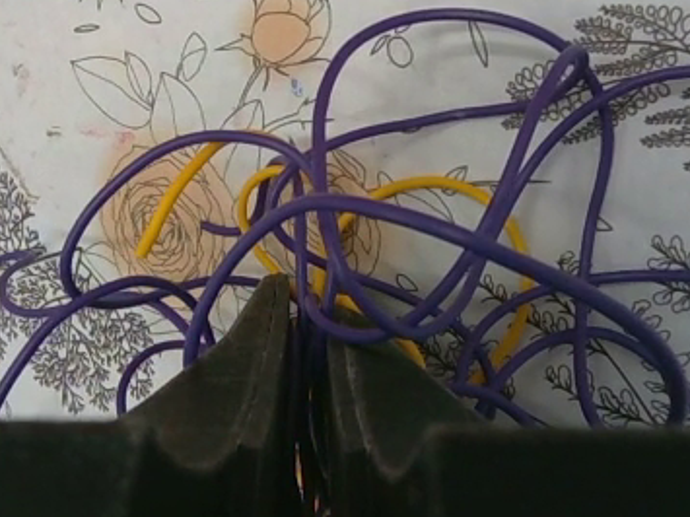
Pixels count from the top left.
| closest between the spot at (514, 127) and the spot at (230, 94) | spot at (514, 127) |
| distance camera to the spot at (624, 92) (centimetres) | 11.8 |
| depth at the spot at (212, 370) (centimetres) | 9.7 |
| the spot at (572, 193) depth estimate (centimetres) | 12.7 |
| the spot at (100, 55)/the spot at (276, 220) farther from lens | spot at (100, 55) |
